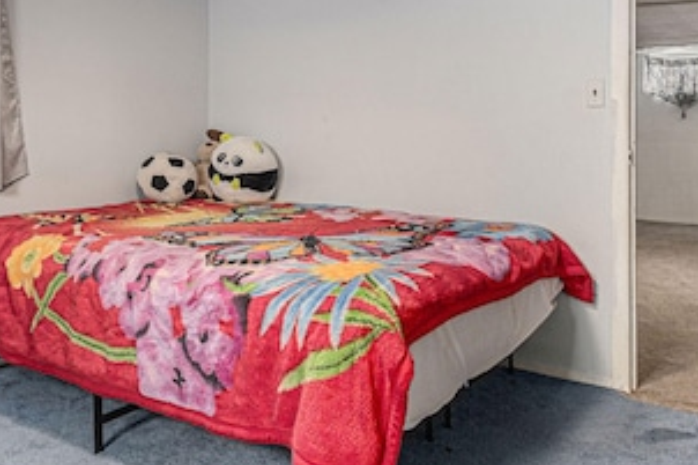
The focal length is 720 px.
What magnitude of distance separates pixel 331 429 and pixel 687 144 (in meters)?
7.79

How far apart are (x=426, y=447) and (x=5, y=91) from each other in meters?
2.47

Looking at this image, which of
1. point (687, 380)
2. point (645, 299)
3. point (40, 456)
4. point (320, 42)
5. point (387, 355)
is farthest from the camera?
point (645, 299)

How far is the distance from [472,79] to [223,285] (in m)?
1.95

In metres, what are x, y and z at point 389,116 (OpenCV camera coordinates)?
(0.22, -0.65, 3.90)

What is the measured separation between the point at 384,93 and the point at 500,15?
30.1 inches

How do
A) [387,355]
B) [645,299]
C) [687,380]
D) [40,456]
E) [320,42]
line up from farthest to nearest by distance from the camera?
1. [645,299]
2. [320,42]
3. [687,380]
4. [40,456]
5. [387,355]

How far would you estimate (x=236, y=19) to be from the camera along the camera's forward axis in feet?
14.4

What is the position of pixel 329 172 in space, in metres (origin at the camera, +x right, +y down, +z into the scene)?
(-0.12, -0.36, 4.16)

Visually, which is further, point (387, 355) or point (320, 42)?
point (320, 42)

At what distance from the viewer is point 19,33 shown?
11.2ft

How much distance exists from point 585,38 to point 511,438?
1.80 meters

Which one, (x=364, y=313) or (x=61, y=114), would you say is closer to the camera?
(x=364, y=313)

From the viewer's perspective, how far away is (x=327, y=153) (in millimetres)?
4149

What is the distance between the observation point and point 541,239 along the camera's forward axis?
3.13m

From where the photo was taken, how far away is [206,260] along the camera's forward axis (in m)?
2.44

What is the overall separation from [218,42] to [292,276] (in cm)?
271

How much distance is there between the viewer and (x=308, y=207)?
3.95m

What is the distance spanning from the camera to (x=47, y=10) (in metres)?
3.54

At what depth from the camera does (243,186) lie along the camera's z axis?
4085 mm

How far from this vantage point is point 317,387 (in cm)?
195

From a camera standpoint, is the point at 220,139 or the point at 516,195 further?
the point at 220,139

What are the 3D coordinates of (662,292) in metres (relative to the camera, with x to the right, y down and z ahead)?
(2.23, 0.41, 5.23)
